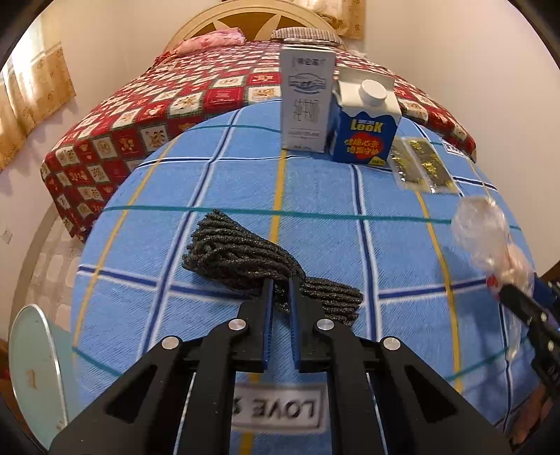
For pixel (x=185, y=386) and pixel (x=266, y=46), whose distance to the camera is larger?
=> pixel (x=266, y=46)
For pixel (x=236, y=86) and pixel (x=190, y=199), whose distance to the camera is larger?
=> pixel (x=236, y=86)
how far is it pixel (x=236, y=86) to pixel (x=207, y=202)
[cm]
=> about 41.3 cm
Now find how far pixel (x=190, y=199) is from pixel (x=310, y=60). [cm]
=> about 18.3 cm
How far away from the viewer does pixel (x=310, y=60) sit? [cm]
=> about 16.2 cm
From where this photo was taken, how far away is pixel (x=170, y=198)? [cm]
=> about 19.7 cm
